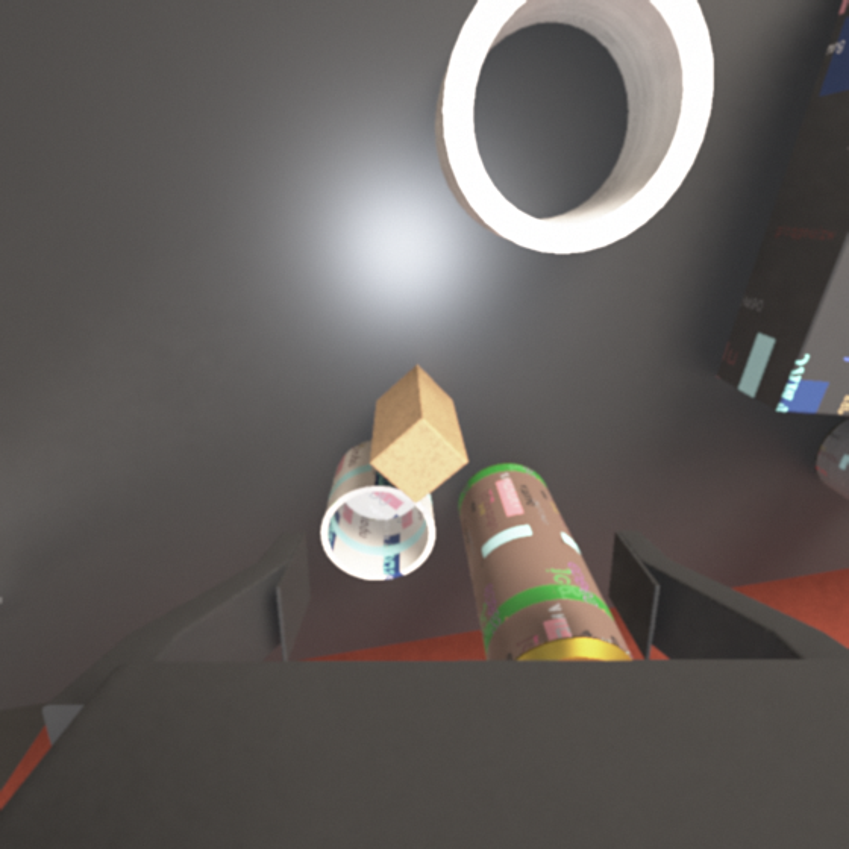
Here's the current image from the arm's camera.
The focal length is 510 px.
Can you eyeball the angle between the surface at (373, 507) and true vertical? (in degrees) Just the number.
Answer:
90
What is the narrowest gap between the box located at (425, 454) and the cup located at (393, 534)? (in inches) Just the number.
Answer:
0.3
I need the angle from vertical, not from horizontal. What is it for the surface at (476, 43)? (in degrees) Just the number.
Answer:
90
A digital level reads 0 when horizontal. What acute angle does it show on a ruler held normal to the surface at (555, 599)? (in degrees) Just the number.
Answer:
0
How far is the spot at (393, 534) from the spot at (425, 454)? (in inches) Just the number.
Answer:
3.7
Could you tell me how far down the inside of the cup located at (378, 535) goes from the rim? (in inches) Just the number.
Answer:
1.9
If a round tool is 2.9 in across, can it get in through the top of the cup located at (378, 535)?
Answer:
No
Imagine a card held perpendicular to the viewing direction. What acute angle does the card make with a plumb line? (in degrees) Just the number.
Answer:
66
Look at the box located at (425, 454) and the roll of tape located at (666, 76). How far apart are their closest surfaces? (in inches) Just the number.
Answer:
2.9
